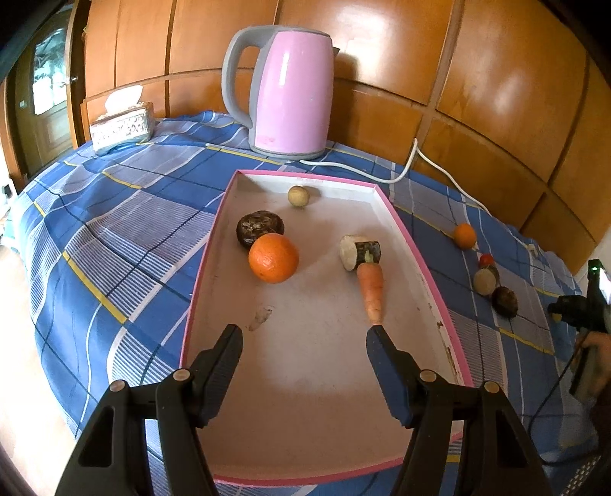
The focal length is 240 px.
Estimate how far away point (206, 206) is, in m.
0.261
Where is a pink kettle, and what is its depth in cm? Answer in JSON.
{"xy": [291, 88], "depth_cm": 28.7}
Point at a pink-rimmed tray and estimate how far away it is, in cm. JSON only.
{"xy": [304, 414], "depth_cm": 12.7}
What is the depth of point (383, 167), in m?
0.431
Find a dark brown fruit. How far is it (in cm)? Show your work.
Position in the image: (259, 223)
Endpoints: (237, 236), (280, 217)
Apparent span = √((280 - 237)² + (236 - 217)²) = 47 px
Physical span ≈ 4.4 cm
Depth = focal length × physical span / apparent span = 240 × 4.4 / 47 = 22.5 cm
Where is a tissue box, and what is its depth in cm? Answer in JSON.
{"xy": [132, 124], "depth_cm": 38.1}
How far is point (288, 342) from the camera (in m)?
0.161
